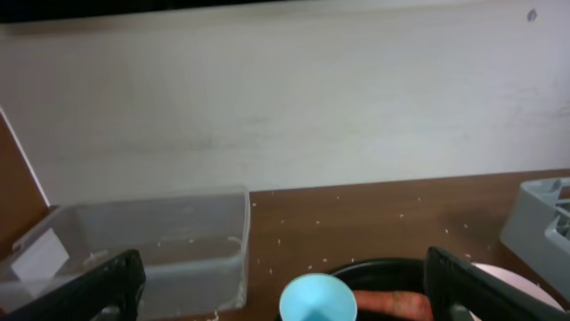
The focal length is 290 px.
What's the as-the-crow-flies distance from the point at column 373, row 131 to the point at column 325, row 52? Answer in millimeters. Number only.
197
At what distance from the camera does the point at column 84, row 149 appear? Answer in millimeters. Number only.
624
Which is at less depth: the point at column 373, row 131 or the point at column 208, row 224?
point at column 208, row 224
